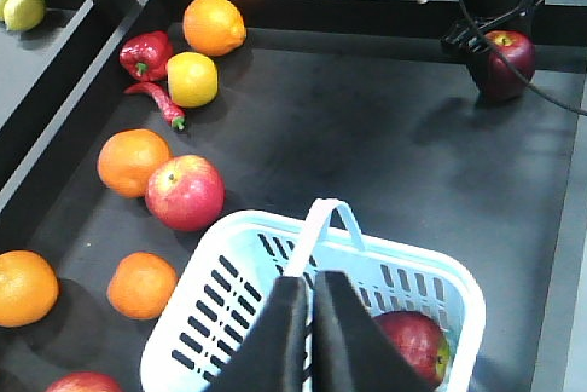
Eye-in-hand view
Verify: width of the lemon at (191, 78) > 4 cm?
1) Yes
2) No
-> 1
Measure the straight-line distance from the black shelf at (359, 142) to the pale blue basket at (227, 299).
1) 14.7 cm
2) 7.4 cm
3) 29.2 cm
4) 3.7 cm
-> 3
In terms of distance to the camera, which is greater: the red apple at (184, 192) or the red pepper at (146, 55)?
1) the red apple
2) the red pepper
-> 2
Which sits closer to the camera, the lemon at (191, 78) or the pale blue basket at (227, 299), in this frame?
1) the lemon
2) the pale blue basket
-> 2
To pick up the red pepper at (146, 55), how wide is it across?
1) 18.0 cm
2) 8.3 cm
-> 2
